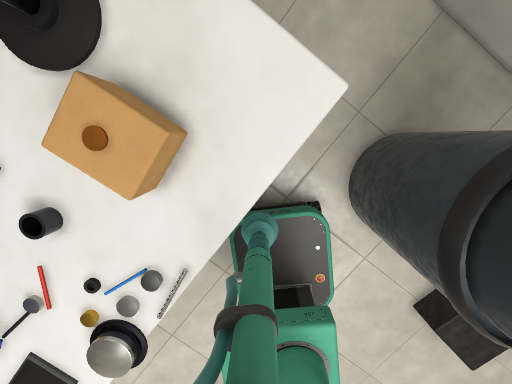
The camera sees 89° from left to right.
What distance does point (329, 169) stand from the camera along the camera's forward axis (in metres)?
1.446

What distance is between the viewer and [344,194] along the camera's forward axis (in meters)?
1.473

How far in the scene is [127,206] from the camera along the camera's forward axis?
71.4cm

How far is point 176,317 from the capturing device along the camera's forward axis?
1.692m

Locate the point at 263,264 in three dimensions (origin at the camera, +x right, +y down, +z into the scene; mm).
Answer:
(4, 43, 152)

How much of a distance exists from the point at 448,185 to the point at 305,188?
80.3 cm

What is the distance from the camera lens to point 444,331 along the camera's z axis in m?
1.389

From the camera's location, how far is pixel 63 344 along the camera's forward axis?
2.699 feet

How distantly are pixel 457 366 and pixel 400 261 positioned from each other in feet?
2.827

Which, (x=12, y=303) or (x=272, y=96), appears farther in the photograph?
(x=12, y=303)

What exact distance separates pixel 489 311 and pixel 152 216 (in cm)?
87.2

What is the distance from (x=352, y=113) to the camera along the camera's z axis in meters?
1.377

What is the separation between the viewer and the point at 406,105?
53.46 inches

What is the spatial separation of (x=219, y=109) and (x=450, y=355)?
6.920 feet

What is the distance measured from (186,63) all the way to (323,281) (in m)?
1.142

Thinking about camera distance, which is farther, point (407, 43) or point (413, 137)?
point (407, 43)

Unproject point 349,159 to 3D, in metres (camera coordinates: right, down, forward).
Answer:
(0.516, -0.179, 1.430)

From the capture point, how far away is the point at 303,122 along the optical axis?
64.8 centimetres

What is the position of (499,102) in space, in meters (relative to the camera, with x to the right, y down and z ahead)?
(1.256, -0.462, 1.337)

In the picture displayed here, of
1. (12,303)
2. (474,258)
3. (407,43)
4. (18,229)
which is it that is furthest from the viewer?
(407,43)

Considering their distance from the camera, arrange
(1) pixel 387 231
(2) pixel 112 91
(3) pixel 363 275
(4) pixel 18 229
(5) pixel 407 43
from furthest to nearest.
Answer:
(3) pixel 363 275 → (5) pixel 407 43 → (1) pixel 387 231 → (4) pixel 18 229 → (2) pixel 112 91

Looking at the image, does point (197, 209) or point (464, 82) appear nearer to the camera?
point (197, 209)

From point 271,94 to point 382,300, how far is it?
1526mm
